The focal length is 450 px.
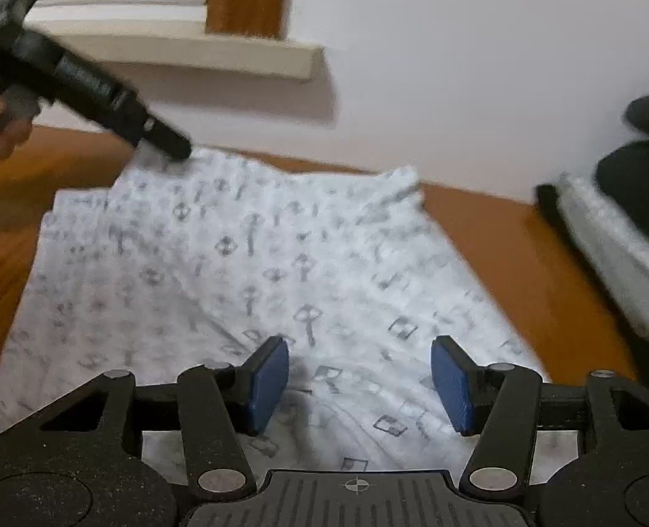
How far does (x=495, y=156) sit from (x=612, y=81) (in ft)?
0.515

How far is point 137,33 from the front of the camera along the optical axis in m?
0.375

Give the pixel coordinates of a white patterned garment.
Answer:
(239, 269)

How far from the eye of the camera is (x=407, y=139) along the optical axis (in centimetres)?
44.3

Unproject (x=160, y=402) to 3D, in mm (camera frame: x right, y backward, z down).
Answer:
(-33, -88, 29)

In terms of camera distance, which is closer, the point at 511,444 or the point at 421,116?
the point at 511,444

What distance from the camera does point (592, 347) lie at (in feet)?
0.872

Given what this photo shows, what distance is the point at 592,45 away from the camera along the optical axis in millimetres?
371

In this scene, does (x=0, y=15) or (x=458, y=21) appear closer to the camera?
(x=0, y=15)

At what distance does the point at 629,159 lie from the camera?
0.368m

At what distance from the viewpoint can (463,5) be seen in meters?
0.368

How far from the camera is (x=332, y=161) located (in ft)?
1.516

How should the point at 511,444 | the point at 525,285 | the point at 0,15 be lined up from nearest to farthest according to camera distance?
1. the point at 511,444
2. the point at 0,15
3. the point at 525,285

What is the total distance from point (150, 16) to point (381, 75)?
0.299 m

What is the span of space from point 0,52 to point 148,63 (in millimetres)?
183

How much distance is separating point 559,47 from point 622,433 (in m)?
0.437

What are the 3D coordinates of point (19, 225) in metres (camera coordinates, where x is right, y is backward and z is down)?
(-0.230, -0.293, -0.024)

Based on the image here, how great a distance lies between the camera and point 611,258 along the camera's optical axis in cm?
32.5
